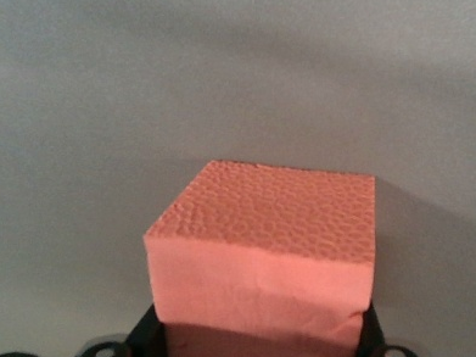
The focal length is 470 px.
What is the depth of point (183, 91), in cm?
16.1
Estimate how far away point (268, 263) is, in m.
0.120
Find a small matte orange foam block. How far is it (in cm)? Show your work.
Location: (262, 250)
Endpoints: (152, 289), (364, 310)
Size in the image = √((364 - 152)² + (310 - 289)²) = 213 px
Actual size ≈ 5.7 cm
Distance from the camera = focal length × actual size / size in the image = 470 × 5.7 / 213 = 12.6 cm
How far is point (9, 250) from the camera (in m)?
0.198
